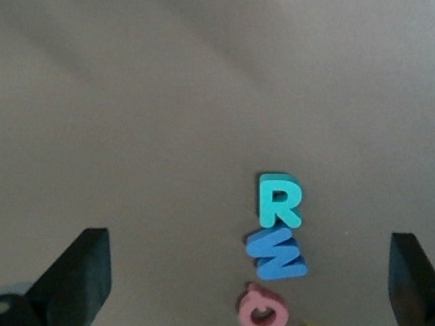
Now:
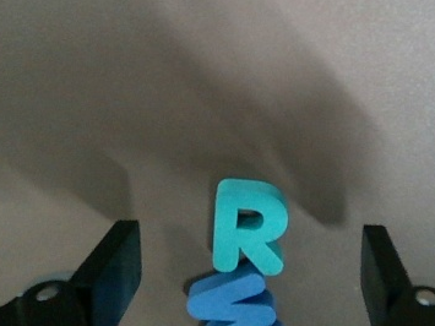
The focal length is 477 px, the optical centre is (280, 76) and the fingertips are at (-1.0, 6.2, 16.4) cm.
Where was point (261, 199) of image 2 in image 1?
[285, 184]
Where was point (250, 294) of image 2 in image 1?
[283, 240]
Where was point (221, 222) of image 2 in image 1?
[263, 198]
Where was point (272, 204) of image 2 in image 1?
[292, 186]
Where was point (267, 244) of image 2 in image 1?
[291, 210]
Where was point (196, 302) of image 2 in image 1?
[251, 247]
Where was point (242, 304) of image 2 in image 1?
[278, 246]
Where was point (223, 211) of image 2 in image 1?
[264, 192]
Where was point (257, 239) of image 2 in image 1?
[285, 207]
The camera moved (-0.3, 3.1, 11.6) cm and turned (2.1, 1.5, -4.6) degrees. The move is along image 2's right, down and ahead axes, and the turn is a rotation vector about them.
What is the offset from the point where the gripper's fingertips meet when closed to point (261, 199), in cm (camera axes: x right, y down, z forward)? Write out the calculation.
Same point in image 1: (285, 184)
Lens distortion: small
Without the rotation = (285, 184) rotated by (-2.1, -1.5, 4.6) degrees = (263, 202)
Parallax in y = 202 − 199 = 3 px, too small to triangulate
Depth by eye ≈ 15.9 cm
Right of the camera = (x − centre x) × depth / focal length = (261 − 280) × 15.9 / 477 = -0.6 cm
Down from the camera = (y − centre y) × depth / focal length = (199 − 76) × 15.9 / 477 = 4.1 cm
Offset = (right, down, depth) − fingertips = (-0.6, 4.1, 15.9) − (-1.0, 6.2, 16.4) = (0.4, -2.1, -0.5) cm
Between the fingers? no
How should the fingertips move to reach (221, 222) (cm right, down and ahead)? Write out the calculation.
Same point in image 1: (263, 198)
Lens distortion: small
Without the rotation = (263, 198) rotated by (-2.1, -1.5, 4.6) degrees = (240, 215)
Parallax in x = 240 − 221 = 19 px
Pixels from centre = 240 − 280 = -40 px
Depth = (focal length × move right − pixels from centre × move ahead) / parallax = (477 × (-0.3) − (-40) × 11.6) / 19 = (-143.1 − (-464)) / 19 = 320.9 / 19 = 16.9 cm
Right of the camera = (x − centre x) × depth / focal length = (221 − 280) × 16.9 / 477 = -2.1 cm
Down from the camera = (y − centre y) × depth / focal length = (222 − 76) × 16.9 / 477 = 5.2 cm
Offset = (right, down, depth) − fingertips = (-2.1, 5.2, 16.9) − (-1.0, 6.2, 16.4) = (-1.1, -1.0, 0.5) cm
Between the fingers? maybe
